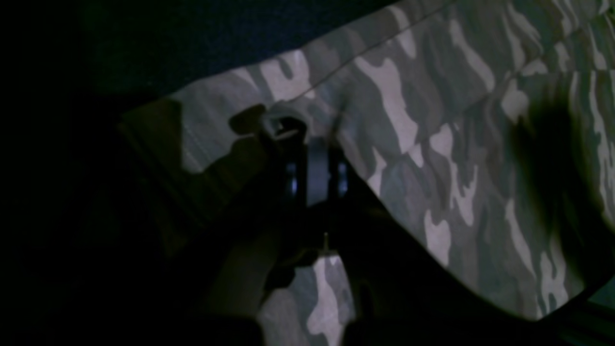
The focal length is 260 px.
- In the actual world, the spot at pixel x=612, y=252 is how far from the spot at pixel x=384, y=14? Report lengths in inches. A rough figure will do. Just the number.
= 10
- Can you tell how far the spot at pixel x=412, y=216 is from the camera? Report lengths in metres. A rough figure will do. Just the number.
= 0.16
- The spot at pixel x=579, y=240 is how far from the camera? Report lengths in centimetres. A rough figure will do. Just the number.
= 19
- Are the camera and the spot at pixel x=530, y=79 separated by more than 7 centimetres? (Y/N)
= Y
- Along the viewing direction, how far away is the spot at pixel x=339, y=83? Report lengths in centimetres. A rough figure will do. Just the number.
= 13
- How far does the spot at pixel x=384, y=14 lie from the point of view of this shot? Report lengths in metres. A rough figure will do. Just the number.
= 0.14
